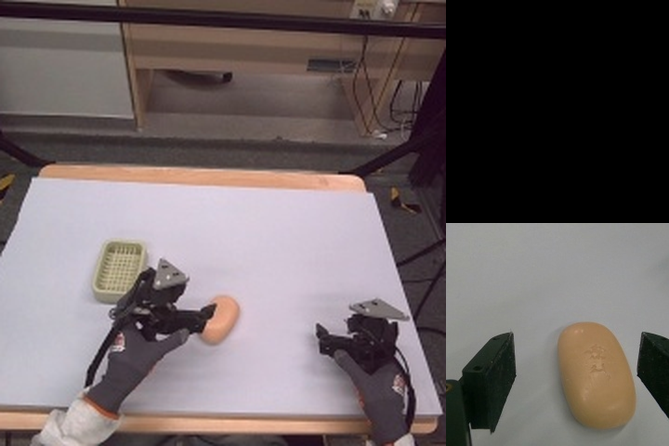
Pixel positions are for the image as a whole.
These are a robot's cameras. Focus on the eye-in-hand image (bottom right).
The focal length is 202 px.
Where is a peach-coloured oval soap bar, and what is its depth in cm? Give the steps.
Location: (596, 374)
Endpoints: (582, 323), (609, 428)
Apparent size = √((609 - 582)² + (428 - 323)²) = 108 px
Actual size ≈ 8.8 cm
Depth = focal length × actual size / apparent size = 202 × 8.8 / 108 = 16.5 cm
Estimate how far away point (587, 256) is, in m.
0.28
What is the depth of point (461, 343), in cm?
18.2
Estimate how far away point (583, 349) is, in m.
0.17
